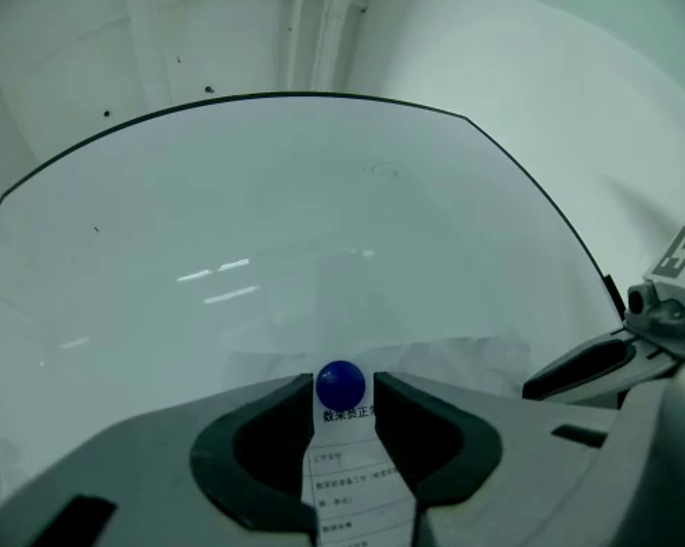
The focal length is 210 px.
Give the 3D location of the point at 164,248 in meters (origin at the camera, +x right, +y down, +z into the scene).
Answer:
(-0.143, -0.020, 0.138)

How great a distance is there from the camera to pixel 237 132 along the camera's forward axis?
0.741 ft

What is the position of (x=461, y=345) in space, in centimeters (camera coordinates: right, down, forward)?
(9.4, 5.7, 14.6)

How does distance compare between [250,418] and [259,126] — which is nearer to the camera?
[250,418]

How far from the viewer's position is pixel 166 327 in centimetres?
11.3

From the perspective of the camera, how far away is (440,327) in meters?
0.151

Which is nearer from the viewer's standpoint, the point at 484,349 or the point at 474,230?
the point at 484,349

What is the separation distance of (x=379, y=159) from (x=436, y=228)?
4.71 inches

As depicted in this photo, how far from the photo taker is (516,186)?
0.320 metres

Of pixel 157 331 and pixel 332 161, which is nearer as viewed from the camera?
pixel 157 331

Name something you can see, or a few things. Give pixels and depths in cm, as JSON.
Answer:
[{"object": "magnet", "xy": [341, 383], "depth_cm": 11.2}]

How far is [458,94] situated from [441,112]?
0.839 metres

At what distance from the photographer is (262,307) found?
0.134 meters

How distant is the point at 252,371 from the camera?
0.374 ft

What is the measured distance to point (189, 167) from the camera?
0.184 m

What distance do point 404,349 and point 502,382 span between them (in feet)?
0.317

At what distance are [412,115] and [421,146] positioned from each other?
0.516ft

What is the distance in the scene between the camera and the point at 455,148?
327 mm
